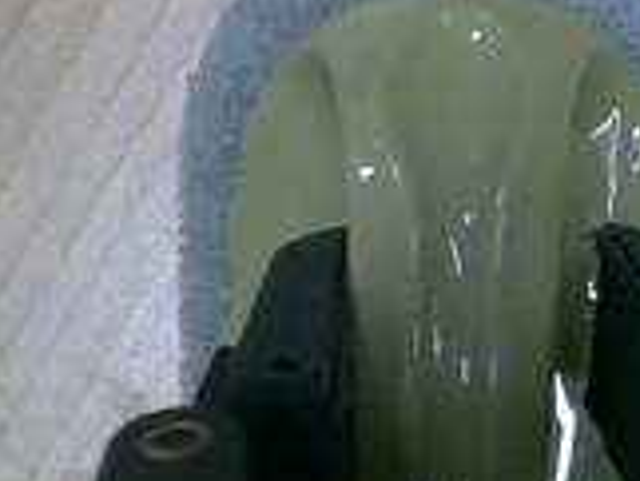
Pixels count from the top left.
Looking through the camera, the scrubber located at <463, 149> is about 9.2 centimeters away.
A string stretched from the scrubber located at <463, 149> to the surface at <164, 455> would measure 4.4 centimeters.
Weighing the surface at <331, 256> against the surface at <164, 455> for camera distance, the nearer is the surface at <164, 455>.
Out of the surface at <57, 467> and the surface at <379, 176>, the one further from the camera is the surface at <57, 467>.
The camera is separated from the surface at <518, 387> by 8.7 centimeters.
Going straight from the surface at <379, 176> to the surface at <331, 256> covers 1.1 centimeters.
